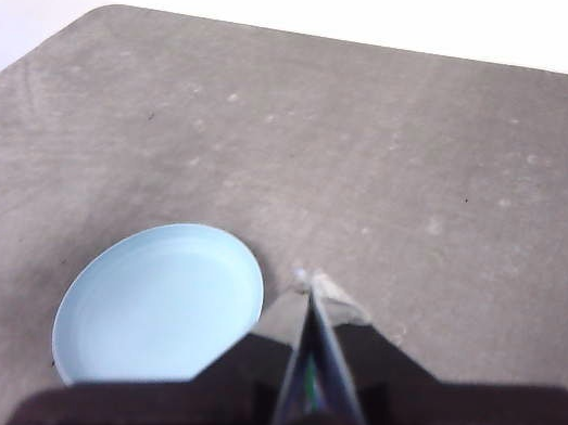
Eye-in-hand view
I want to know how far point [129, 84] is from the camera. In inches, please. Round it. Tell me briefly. The distance between the lens and point [129, 84] is 31 in.
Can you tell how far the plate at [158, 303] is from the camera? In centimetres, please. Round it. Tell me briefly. The depth of the plate at [158, 303] is 50 cm.
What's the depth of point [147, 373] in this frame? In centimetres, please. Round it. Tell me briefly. Seen from the camera, point [147, 373] lies at a depth of 46 cm.
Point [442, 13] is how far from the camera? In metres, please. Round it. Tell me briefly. Along the camera's viewing axis, point [442, 13] is 0.69 m out.
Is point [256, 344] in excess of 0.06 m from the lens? yes
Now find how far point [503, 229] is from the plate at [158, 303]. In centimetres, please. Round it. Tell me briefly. The 3D distance between the plate at [158, 303] and point [503, 229] comes to 37 cm.
